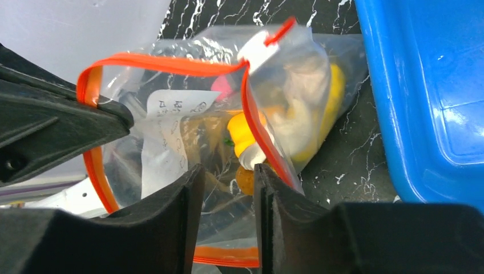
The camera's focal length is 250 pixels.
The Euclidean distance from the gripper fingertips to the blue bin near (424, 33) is 11 inches.
